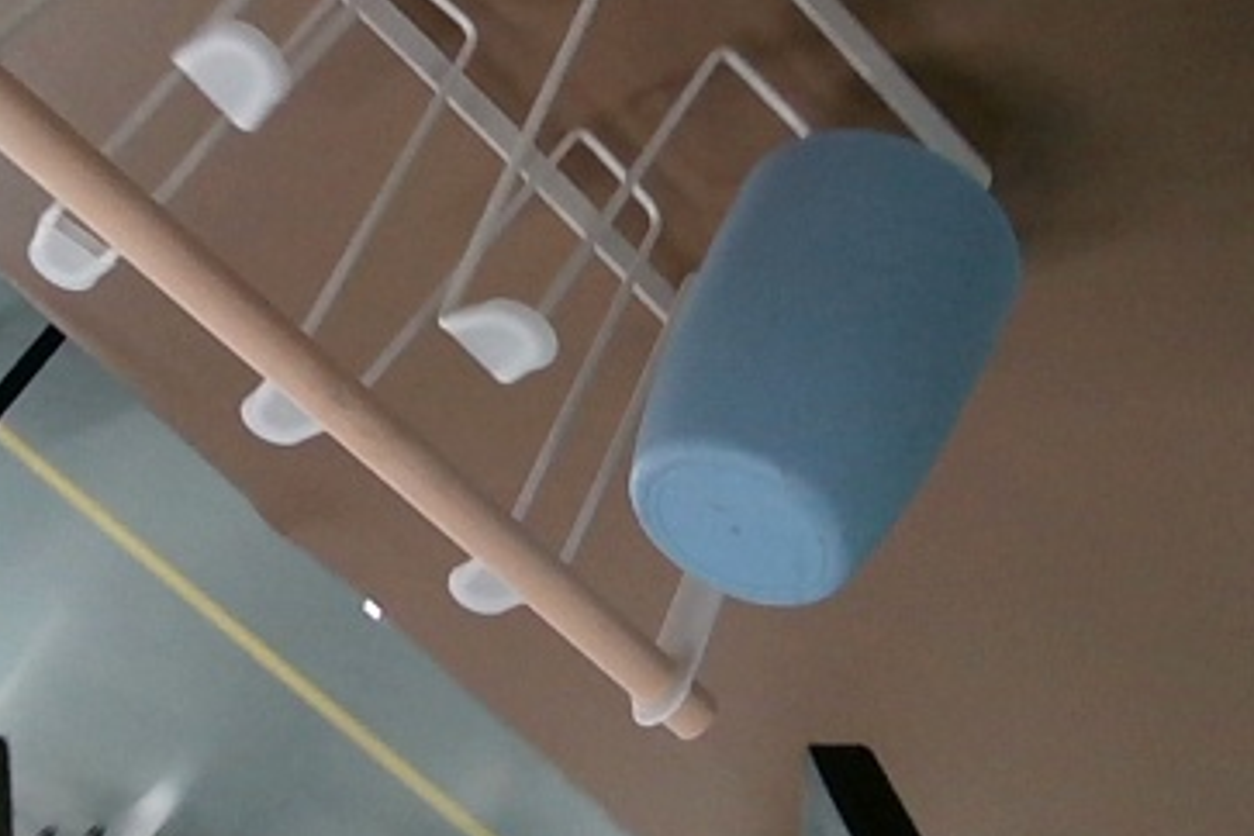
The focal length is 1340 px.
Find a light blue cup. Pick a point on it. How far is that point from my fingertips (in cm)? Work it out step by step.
Where the fingertips would meet: pixel (413, 766), depth ≈ 16.4 cm
Light blue cup: pixel (823, 367), depth ≈ 28.8 cm
Ahead = object depth - fingertip depth = 28.8 - 16.4 = 12.4 cm
Right of the fingertips ≈ 8.0 cm
Down from the fingertips ≈ -3.9 cm
Distance = √(ahead² + right² + down²) = √(12.4² + 8.0² + (-3.9)²) = 15.3 cm
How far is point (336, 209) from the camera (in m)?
0.533
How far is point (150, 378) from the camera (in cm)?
69.6
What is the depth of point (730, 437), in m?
0.286
